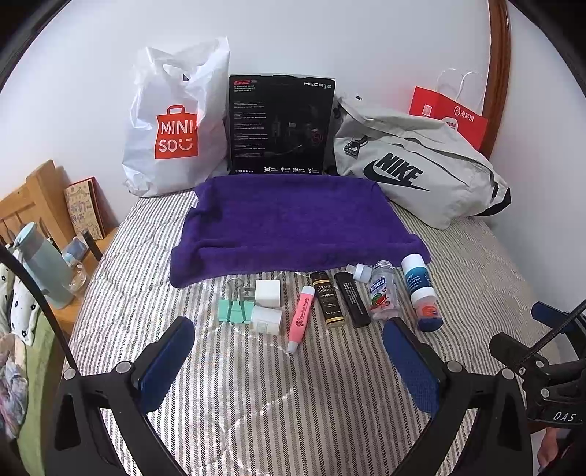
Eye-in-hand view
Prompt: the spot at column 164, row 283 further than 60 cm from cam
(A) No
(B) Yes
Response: (A) No

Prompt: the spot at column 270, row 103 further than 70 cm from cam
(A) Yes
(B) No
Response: (B) No

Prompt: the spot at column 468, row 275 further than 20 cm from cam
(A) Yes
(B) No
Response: (A) Yes

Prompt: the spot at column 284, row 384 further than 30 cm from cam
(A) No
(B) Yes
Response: (A) No

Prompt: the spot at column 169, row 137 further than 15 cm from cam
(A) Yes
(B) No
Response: (A) Yes

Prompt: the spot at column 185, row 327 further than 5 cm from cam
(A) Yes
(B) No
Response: (A) Yes

